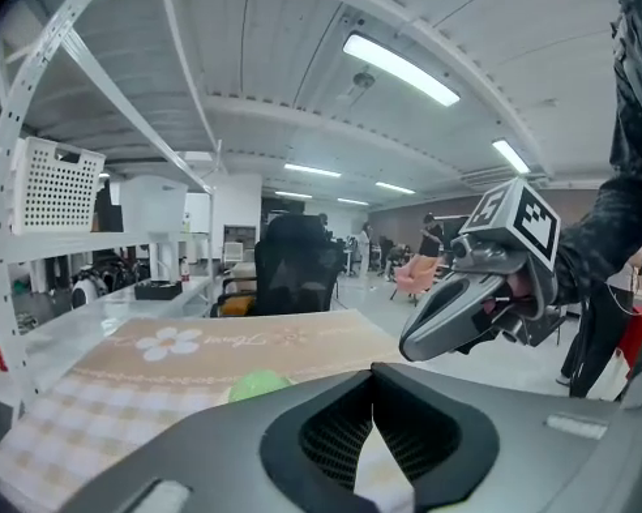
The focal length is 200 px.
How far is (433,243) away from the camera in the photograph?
3.32 meters

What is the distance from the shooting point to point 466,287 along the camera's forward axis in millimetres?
140

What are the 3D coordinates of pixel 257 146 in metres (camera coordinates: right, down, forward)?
(-1.342, -2.206, 3.770)

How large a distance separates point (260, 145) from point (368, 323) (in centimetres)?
419.9

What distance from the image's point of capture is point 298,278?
1.08m

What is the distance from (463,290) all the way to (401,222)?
180.99 inches

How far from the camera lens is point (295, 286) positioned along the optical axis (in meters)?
1.08

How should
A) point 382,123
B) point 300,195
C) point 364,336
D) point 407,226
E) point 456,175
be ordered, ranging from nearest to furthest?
point 364,336, point 382,123, point 456,175, point 407,226, point 300,195

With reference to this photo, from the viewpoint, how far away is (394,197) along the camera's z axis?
14.780ft

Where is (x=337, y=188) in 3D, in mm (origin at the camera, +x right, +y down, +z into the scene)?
(364, -1661, 4691)

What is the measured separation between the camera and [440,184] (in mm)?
3867

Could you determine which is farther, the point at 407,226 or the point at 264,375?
the point at 407,226

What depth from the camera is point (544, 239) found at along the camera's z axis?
0.319ft

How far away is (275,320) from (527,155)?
402.6 centimetres

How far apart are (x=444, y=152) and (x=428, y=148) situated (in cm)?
30.3

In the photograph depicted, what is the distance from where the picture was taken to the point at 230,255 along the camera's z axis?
4.62m

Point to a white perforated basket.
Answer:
[56, 186]

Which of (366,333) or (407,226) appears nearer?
(366,333)
